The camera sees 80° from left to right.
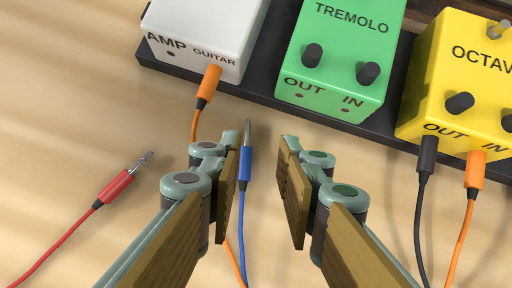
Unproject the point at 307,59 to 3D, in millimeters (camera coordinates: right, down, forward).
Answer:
(41, -68, 244)

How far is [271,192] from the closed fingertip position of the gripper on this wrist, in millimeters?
110

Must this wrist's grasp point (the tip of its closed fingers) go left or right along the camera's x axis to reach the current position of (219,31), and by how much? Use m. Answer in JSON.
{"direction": "left", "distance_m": 0.033}

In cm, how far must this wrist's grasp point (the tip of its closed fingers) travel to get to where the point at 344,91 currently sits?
10.4

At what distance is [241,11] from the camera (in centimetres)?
26.3

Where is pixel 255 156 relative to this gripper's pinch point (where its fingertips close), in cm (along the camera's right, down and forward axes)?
(-0.3, -0.1, 11.2)

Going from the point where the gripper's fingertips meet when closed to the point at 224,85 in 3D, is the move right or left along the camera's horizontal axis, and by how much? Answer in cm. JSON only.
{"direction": "left", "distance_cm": 3.4}

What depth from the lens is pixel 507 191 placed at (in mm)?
318

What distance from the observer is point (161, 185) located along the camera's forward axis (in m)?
0.119

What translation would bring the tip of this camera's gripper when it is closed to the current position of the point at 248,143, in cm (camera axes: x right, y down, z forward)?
(-1.0, -1.4, 10.5)

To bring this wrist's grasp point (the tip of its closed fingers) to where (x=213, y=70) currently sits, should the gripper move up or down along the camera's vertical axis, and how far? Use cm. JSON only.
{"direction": "up", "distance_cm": 8.0}

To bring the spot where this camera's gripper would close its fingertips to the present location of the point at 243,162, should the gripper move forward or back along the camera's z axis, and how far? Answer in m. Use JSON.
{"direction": "forward", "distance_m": 0.095}

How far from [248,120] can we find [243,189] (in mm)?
70

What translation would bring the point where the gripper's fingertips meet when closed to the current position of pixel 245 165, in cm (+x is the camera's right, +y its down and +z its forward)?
(-1.3, 0.7, 9.5)

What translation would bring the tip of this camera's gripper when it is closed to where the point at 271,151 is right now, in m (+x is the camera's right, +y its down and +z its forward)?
(0.014, -0.006, 0.114)

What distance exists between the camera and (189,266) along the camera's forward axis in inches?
4.37

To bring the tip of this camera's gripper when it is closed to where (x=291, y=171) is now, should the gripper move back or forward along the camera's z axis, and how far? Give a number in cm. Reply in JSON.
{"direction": "back", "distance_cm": 3.9}

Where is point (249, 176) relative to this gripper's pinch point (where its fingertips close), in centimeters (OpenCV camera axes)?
(-0.9, 1.8, 9.5)
